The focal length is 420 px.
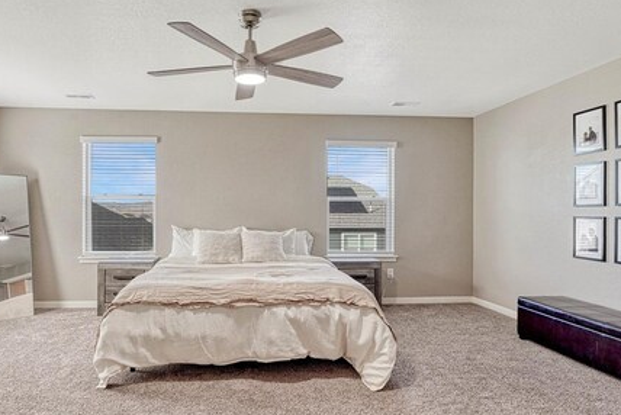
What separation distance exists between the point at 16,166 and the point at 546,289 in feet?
20.5

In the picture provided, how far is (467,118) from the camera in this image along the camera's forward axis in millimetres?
6022

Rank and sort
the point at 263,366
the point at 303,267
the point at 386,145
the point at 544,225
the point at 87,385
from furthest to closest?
the point at 386,145
the point at 544,225
the point at 303,267
the point at 263,366
the point at 87,385

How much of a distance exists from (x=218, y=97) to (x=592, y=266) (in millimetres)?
4035

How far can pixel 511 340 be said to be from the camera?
4.24 meters

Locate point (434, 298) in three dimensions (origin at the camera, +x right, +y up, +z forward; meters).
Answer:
(1.61, -1.21, 5.86)

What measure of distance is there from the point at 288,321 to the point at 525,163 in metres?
3.47

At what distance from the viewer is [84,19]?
267 centimetres

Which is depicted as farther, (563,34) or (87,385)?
(563,34)

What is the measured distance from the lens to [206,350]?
9.81 ft

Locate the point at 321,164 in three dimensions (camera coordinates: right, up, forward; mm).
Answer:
(116, 560, 5608)

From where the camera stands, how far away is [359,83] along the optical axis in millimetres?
4292

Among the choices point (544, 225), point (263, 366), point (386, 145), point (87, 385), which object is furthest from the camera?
point (386, 145)

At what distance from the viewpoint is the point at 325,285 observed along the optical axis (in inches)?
126

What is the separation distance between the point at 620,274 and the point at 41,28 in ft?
16.2

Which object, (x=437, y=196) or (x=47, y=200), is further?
(x=437, y=196)

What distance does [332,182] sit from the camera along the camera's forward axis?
18.6ft

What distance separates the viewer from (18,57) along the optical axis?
3255 mm

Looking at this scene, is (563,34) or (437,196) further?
(437,196)

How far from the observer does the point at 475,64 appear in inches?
154

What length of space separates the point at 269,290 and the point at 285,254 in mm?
1731

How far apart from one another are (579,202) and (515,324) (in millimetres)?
1445

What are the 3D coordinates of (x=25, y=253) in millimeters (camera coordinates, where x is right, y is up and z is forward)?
(-3403, -547, 4658)
